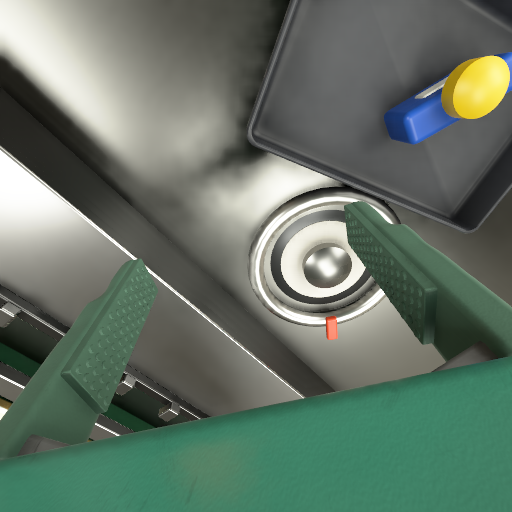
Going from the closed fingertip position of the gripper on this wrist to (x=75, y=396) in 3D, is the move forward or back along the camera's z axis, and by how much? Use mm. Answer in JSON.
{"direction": "back", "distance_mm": 57}

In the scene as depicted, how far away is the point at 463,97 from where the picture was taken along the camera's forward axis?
0.14 m

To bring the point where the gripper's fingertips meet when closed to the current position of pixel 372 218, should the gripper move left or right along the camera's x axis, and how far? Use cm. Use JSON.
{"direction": "right", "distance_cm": 5.4}

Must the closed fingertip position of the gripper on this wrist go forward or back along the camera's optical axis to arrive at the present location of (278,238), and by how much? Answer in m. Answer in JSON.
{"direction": "forward", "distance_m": 0.086}

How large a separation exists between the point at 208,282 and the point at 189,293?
0.113 ft

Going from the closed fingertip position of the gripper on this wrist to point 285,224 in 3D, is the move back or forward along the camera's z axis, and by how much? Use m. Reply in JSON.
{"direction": "forward", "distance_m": 0.081}

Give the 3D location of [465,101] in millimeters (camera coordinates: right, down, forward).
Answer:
(108, -79, 145)

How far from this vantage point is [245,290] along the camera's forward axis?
0.26 meters

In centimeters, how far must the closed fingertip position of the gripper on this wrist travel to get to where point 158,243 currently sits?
9.4

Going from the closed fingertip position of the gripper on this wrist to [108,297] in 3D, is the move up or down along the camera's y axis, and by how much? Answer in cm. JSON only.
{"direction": "down", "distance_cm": 2.0}

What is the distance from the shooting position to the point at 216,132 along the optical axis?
7.57 inches

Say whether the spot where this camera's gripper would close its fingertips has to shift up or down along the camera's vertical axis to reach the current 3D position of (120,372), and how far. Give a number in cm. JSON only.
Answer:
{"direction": "down", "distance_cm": 4.7}

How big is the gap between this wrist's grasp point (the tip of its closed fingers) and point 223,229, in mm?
85

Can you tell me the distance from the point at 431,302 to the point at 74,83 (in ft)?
0.73

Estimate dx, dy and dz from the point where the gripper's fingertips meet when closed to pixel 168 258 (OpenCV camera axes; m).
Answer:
(-0.060, 0.005, 0.064)

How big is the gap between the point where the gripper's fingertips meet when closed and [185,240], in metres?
0.10

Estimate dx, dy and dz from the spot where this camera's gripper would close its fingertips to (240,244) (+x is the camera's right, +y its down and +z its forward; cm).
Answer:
(-0.7, -0.7, 8.8)

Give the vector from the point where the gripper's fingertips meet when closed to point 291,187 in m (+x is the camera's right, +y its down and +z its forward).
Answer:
(0.032, -0.049, 0.066)

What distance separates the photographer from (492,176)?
0.669 ft

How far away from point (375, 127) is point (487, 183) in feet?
0.31
